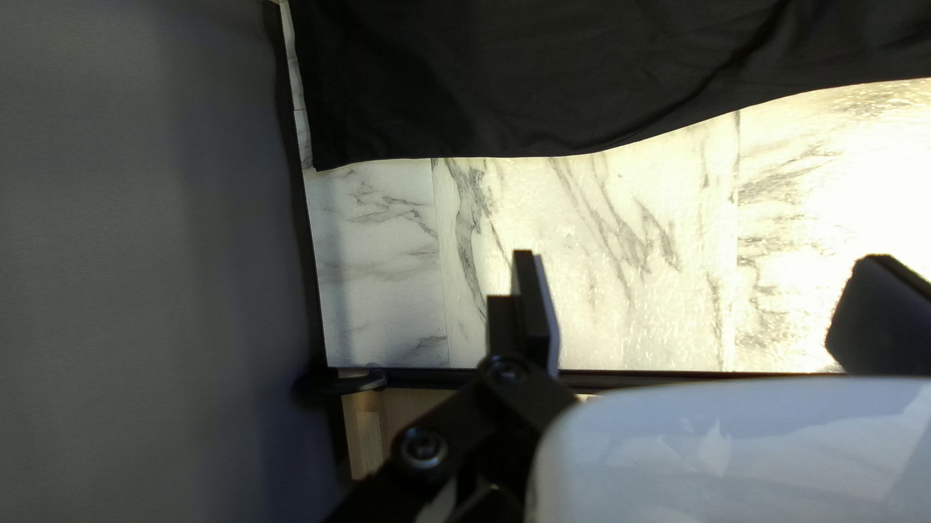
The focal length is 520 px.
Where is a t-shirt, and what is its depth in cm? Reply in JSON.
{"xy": [583, 78], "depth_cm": 51.8}
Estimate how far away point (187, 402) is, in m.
0.479
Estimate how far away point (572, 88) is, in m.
0.522
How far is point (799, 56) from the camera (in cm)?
46.5
